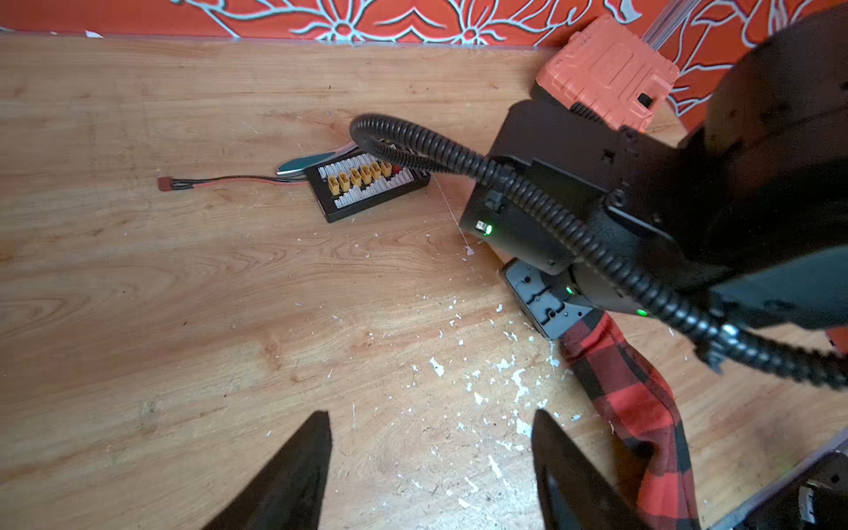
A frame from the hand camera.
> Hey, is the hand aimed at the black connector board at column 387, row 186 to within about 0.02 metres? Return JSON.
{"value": false}
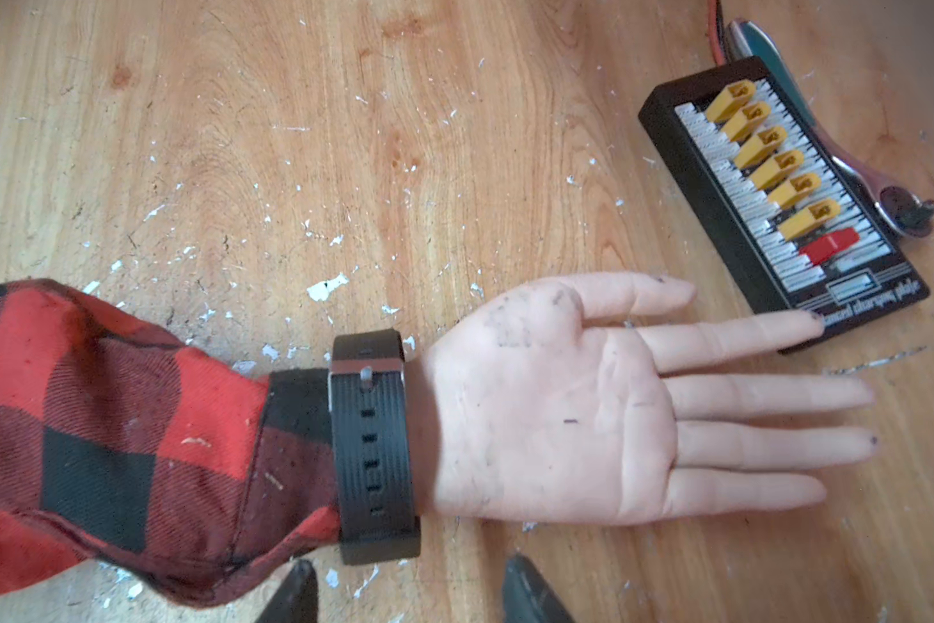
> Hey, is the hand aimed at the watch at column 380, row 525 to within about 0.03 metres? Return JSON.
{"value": true}
